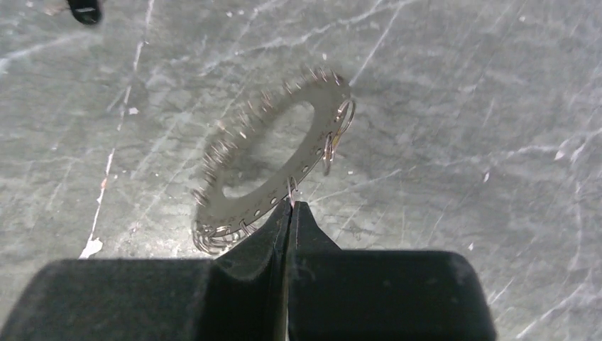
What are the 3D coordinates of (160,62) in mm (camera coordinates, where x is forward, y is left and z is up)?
(273, 131, 95)

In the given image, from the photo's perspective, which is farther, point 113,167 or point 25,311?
point 113,167

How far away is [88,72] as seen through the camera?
270 mm

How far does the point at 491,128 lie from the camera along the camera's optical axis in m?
0.287

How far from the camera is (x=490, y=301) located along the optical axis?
28.9cm

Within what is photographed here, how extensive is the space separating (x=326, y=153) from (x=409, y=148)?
77 mm

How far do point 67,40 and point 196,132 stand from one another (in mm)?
139

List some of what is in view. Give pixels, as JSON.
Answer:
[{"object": "keyring", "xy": [273, 163]}]

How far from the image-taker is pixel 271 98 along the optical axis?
278mm

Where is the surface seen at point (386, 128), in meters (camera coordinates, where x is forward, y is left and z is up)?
(0.283, -0.073, 0.037)

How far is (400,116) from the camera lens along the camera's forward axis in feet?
0.929

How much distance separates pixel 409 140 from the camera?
11.18 inches

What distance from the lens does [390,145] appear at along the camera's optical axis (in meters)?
0.283

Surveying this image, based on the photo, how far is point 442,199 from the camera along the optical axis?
0.938ft

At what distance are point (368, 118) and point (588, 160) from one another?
0.216m

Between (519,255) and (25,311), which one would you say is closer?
(25,311)

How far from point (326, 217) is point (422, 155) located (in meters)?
0.106
